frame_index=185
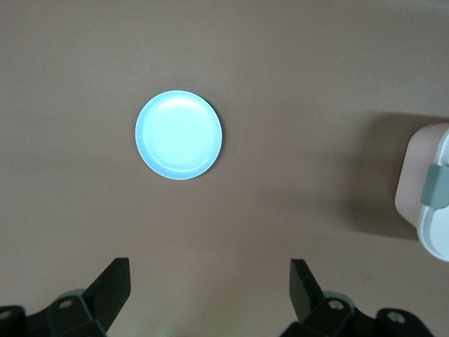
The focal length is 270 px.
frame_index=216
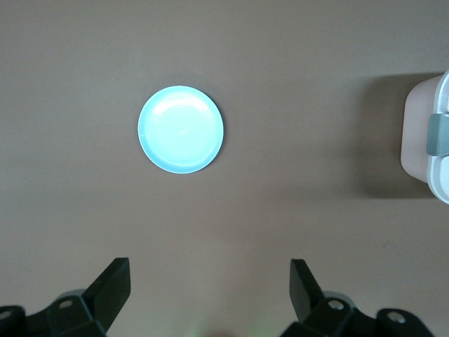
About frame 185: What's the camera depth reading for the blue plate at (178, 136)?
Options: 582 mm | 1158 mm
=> 582 mm
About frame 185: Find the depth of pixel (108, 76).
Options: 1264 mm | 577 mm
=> 577 mm
